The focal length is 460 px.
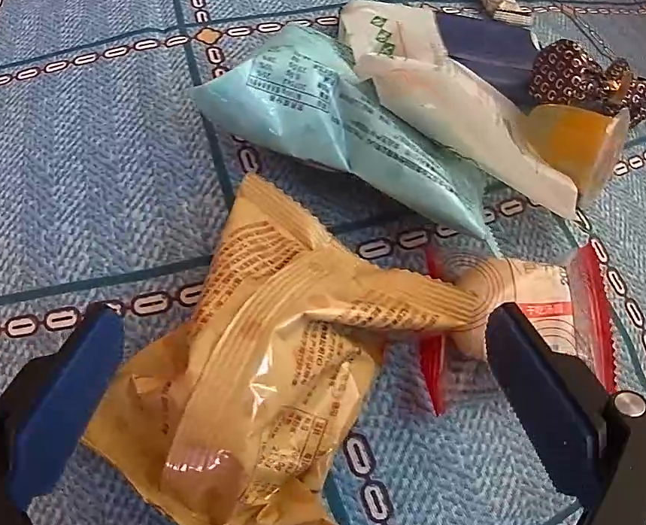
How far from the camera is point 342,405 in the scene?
0.110 m

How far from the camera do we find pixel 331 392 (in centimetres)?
10.9

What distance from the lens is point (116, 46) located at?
189 mm

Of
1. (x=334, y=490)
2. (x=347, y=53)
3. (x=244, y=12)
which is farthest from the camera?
(x=244, y=12)

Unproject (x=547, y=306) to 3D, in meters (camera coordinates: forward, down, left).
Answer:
(0.133, 0.016, -0.070)

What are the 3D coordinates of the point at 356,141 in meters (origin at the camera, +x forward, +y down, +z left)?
(0.132, -0.035, -0.010)

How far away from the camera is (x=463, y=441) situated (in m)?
0.135

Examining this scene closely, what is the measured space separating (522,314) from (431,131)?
0.066m

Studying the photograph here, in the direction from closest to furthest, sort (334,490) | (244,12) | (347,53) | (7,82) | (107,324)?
(107,324) → (334,490) → (347,53) → (7,82) → (244,12)

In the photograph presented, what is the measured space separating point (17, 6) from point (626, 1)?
1.511 feet

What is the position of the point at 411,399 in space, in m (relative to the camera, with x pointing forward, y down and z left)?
(0.140, 0.043, -0.028)

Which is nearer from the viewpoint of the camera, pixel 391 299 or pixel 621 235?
pixel 391 299

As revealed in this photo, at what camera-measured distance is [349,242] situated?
161 millimetres

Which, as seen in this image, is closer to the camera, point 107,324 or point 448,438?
point 107,324

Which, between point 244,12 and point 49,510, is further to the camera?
point 244,12

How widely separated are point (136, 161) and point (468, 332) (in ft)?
0.432

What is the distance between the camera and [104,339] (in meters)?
0.096

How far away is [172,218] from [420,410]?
0.342 feet

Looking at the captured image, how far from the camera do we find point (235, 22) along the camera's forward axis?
0.206 metres

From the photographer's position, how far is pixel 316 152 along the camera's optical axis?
13.5 centimetres

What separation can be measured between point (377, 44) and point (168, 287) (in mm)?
110

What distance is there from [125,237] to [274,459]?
0.093 m

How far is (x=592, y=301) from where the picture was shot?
142mm
